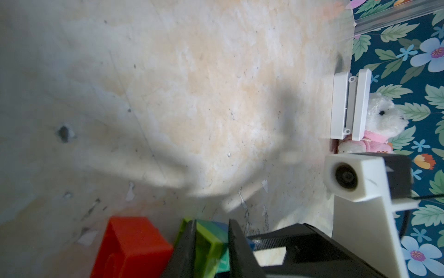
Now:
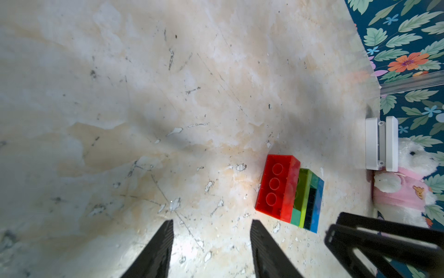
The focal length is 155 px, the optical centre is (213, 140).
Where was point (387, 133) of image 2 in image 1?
[358, 93]
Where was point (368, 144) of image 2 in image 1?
[335, 109]
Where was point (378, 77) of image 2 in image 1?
[354, 10]
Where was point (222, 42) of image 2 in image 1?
out of view
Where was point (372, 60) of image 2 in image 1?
out of view
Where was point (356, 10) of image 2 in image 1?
out of view
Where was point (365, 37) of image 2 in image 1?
out of view
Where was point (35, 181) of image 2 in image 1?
out of view
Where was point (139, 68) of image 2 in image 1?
out of view
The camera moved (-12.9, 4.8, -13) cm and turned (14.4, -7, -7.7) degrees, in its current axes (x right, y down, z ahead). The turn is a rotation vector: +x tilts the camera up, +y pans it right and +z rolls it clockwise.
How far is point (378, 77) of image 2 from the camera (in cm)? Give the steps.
Match in image 1: (354, 10)
Lens distortion: small, but non-square pixels can throw off triangulation
Depth: about 60.3 cm
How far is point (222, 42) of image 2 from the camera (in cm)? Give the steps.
Match in image 1: out of view, so can't triangulate
Depth: about 16.0 cm
